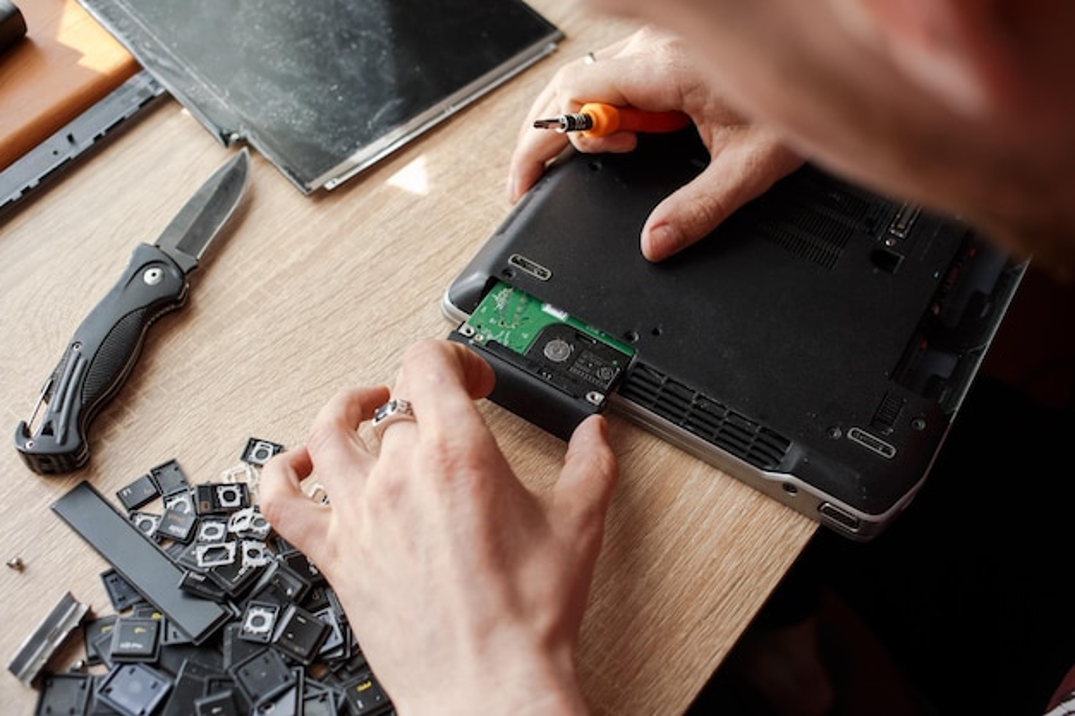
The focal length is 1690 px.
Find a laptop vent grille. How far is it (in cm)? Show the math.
Position in the image: (704, 418)
Edge pixels: (627, 378), (783, 457)
Size in pixels = √((783 − 627)² + (457 − 378)²) = 175 px
Actual size ≈ 8.1 cm
Distance from the camera = focal length × actual size ÷ size in pixels = 1690 × 8.1 ÷ 175 = 78.2 cm
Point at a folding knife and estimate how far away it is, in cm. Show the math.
Position in the image: (122, 325)
Edge pixels: (30, 466), (246, 150)
Size in pixels = √((246 − 30)² + (466 − 150)²) = 383 px
Actual size ≈ 18.4 cm
Distance from the camera = focal length × actual size ÷ size in pixels = 1690 × 18.4 ÷ 383 = 81.2 cm
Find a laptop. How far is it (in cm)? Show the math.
Position in the image: (742, 325)
Edge pixels: (464, 273), (974, 371)
Size in pixels = √((974 − 464)² + (371 − 273)²) = 519 px
Actual size ≈ 24.7 cm
Distance from the camera = focal length × actual size ÷ size in pixels = 1690 × 24.7 ÷ 519 = 80.4 cm
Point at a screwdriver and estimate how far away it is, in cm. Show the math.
Position in the image: (613, 121)
Edge pixels: (534, 121), (689, 119)
Size in pixels = √((689 − 534)² + (121 − 119)²) = 155 px
Actual size ≈ 7.6 cm
Distance from the camera = focal length × actual size ÷ size in pixels = 1690 × 7.6 ÷ 155 = 82.9 cm
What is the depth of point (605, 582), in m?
0.76
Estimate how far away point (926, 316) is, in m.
0.82
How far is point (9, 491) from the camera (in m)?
0.78
